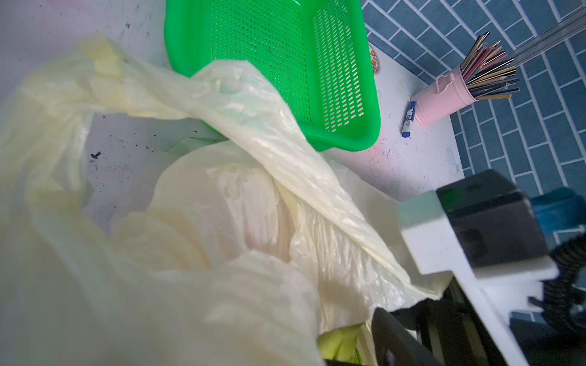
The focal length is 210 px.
Q1. depth of point (392, 144)
A1. 477 millimetres

Q2. Okay, how far behind point (184, 328) does point (216, 21) sit?
A2. 213 millimetres

Q3. which one is more distant point (297, 18) or point (110, 177)
A3. point (297, 18)

Q4. Estimate the true distance between point (297, 18) and point (392, 144).
A4. 318 millimetres

Q5. Point (107, 156) — depth?
A5. 208 millimetres

Q6. Would point (105, 159) be more than 100 millimetres from the camera in this shot?
A6. yes

Q7. Using depth, how far is point (216, 21) from point (184, 328)?
A7. 372 millimetres

Q8. How far is point (107, 156) located from point (110, 177)?
A8. 22 millimetres

